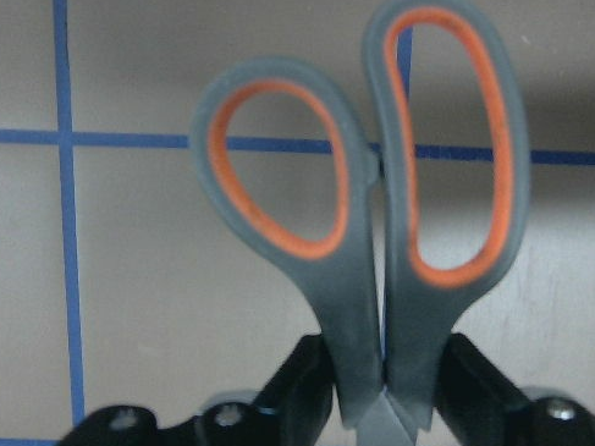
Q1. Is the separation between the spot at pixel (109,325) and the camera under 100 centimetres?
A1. Yes

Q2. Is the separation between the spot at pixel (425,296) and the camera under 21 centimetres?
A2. Yes

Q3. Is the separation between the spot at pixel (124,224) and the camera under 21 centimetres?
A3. No

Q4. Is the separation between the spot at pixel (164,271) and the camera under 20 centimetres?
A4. No

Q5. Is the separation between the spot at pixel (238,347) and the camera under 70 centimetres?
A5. Yes

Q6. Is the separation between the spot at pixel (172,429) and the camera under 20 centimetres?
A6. Yes

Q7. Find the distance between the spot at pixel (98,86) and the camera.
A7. 41.5 centimetres

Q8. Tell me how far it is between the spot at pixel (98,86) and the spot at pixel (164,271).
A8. 14.1 centimetres

